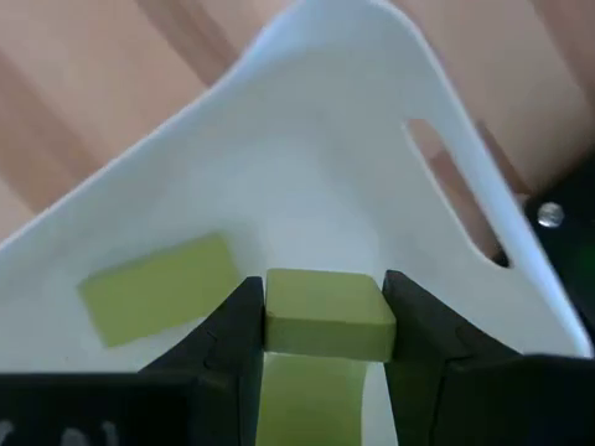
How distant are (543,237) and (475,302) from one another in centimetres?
4.2

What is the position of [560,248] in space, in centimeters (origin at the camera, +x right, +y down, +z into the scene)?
(11.5, 1.1, 18.2)

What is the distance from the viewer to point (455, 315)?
3.15 inches

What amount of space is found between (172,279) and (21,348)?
0.078 meters

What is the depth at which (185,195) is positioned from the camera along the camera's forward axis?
0.171 metres

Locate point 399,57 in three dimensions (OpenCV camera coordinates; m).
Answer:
(0.044, -0.072, 0.177)

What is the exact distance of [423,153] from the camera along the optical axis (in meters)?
0.187

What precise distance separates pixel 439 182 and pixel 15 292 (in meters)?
0.198

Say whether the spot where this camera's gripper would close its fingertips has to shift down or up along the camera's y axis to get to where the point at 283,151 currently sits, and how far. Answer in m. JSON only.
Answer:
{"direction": "up", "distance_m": 0.050}

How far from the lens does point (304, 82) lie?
6.78 inches

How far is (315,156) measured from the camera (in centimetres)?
17.8

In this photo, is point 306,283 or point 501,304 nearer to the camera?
point 306,283

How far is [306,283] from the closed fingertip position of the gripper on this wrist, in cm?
1.4

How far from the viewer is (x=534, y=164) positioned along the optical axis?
0.197 m

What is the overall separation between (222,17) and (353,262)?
120 millimetres

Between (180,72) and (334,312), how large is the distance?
127 millimetres

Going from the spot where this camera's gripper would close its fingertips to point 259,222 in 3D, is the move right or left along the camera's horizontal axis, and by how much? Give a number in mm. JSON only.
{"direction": "left", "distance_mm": 21}

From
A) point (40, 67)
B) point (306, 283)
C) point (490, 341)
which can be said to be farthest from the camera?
point (40, 67)

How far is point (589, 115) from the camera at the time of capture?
7.73 inches

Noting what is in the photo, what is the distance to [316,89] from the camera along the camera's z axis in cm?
17.4

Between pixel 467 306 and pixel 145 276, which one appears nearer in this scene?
pixel 145 276

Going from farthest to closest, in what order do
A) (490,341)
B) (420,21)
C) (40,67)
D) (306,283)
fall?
(420,21) → (40,67) → (306,283) → (490,341)

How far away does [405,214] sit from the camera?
0.190 meters

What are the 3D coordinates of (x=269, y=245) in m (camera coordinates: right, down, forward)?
(-0.013, 0.010, 0.181)

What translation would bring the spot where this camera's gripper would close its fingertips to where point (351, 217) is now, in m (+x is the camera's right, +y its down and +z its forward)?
(0.020, -0.022, 0.076)

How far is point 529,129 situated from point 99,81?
193mm

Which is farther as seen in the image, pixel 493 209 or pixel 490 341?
pixel 493 209
